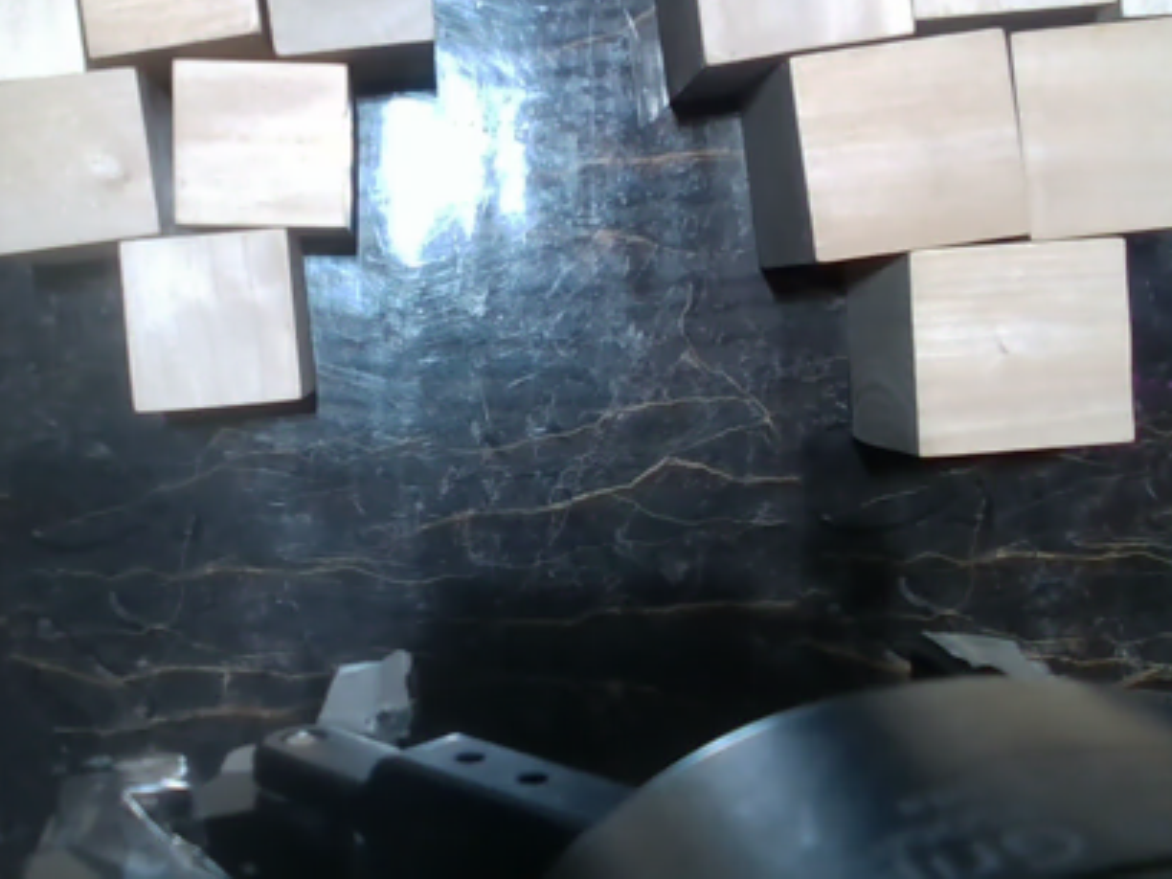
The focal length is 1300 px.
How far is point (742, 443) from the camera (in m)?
0.425
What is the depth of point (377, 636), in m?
0.428
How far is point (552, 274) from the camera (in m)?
0.424
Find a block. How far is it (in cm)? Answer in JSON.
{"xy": [989, 328], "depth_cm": 36.6}
